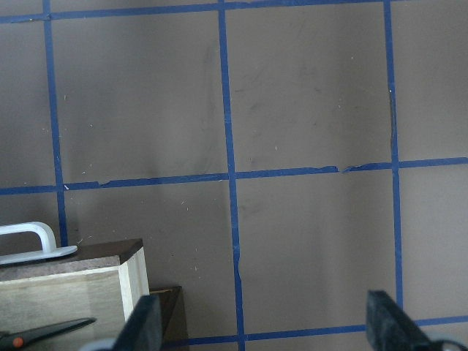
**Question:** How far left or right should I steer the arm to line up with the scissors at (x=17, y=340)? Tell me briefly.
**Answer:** The side-to-side move that centers the gripper on the scissors at (x=17, y=340) is 23.0 cm left.

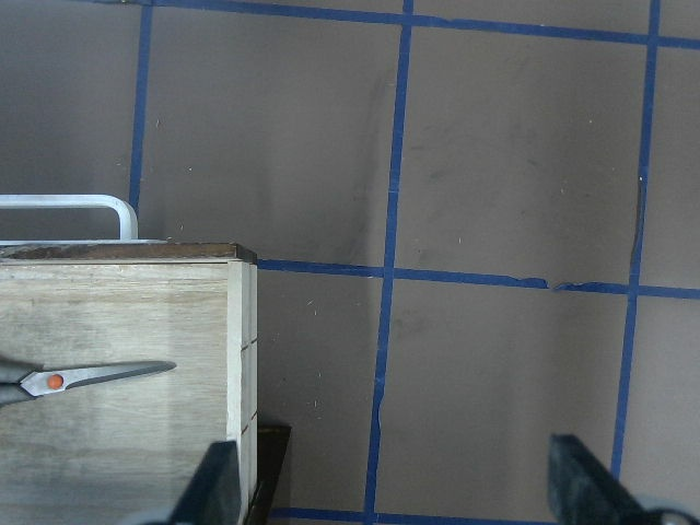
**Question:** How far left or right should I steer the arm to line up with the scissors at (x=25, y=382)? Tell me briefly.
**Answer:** The side-to-side move that centers the gripper on the scissors at (x=25, y=382) is 24.2 cm left.

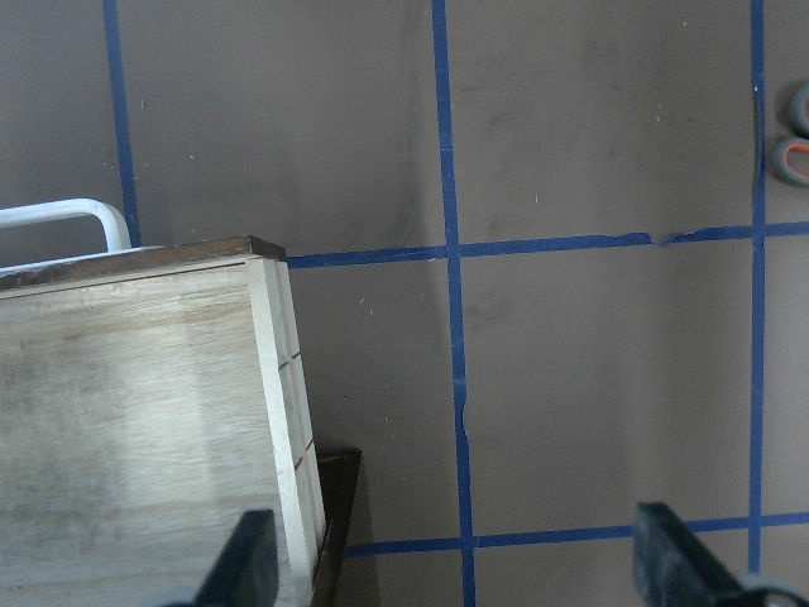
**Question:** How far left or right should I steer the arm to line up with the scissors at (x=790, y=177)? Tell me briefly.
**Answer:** The side-to-side move that centers the gripper on the scissors at (x=790, y=177) is 27.3 cm right.

